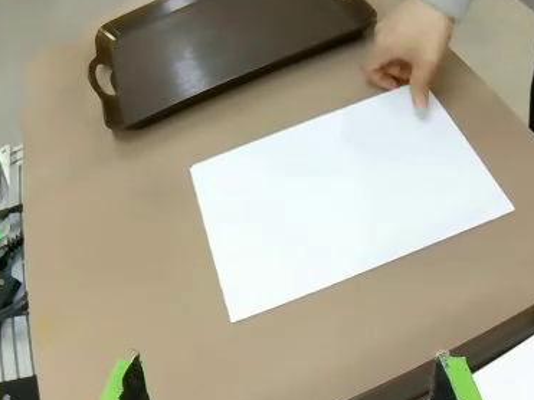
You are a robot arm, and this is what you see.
How long does the sheet at pixel (373, 182) measure from end to end? 29.6 cm
Is the sheet at pixel (373, 182) nearer the camera than the tray at pixel (267, 13), or is it the reverse? the sheet
